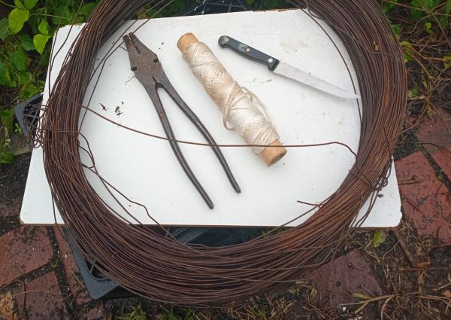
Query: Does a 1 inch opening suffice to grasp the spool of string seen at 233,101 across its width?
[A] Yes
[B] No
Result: [B] No
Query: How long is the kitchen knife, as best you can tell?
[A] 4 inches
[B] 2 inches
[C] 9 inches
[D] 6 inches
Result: [C] 9 inches
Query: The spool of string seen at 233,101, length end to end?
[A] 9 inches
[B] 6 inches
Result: [A] 9 inches
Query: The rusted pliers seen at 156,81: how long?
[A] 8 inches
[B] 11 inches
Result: [B] 11 inches
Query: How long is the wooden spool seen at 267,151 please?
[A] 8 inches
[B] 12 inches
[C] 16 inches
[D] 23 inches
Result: [A] 8 inches
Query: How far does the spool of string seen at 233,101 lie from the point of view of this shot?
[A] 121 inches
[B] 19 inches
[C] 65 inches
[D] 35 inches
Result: [D] 35 inches
